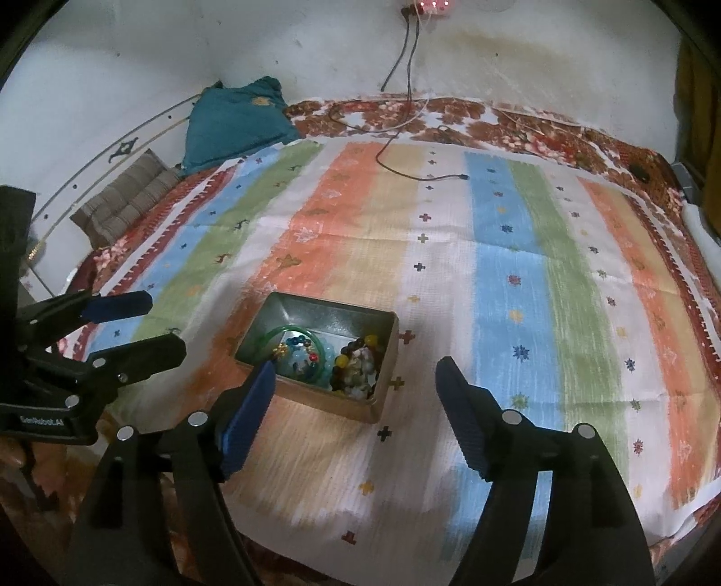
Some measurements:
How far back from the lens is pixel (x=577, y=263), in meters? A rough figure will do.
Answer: The camera is 0.35 meters from pixel (x=577, y=263).
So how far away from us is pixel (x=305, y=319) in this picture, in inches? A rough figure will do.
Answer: That's 12 inches.
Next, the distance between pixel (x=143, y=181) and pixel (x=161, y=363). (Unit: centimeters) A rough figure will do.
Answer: approx 89 centimeters
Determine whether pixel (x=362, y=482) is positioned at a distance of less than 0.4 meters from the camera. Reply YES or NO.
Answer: YES
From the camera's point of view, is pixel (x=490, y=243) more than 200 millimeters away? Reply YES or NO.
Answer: YES
